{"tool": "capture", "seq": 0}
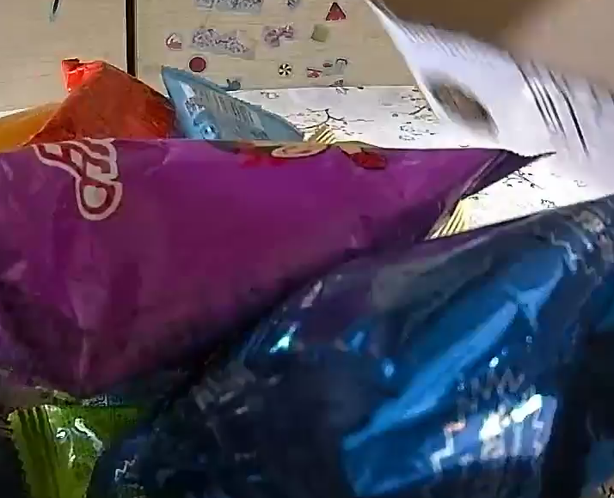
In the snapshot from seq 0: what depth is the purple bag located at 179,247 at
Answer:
about 9.2 cm
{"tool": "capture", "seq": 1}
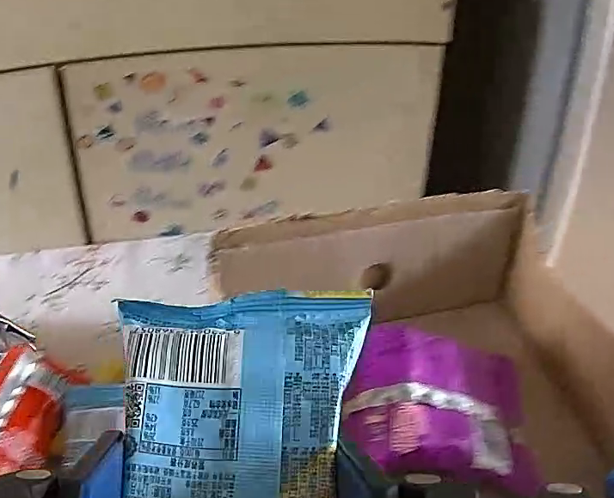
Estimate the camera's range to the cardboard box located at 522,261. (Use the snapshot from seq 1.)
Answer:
about 38.3 cm
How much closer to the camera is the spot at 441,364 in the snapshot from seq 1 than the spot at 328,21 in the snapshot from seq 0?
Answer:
10.6 cm
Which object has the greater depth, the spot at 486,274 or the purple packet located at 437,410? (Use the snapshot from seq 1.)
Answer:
the spot at 486,274
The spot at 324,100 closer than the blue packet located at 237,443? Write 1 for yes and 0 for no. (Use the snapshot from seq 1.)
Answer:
0
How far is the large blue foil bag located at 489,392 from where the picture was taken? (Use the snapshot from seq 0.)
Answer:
about 6.6 cm
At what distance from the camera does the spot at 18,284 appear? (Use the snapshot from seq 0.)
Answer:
about 8.9 cm
